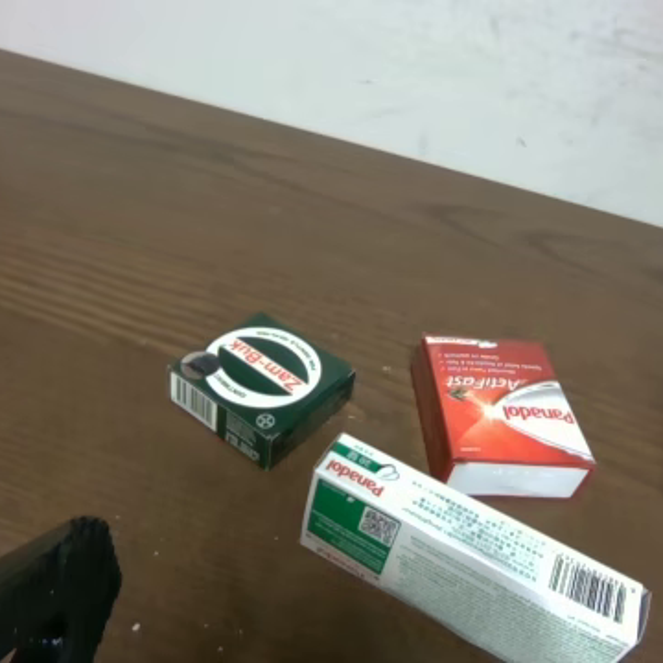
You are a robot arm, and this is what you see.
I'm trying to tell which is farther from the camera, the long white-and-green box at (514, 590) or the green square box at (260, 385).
The green square box, it's more distant.
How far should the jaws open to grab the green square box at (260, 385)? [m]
Looks like 0.065 meters.
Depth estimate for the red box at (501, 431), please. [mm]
Approximately 282 millimeters.
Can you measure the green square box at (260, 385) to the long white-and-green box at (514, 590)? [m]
I get 0.143 meters.
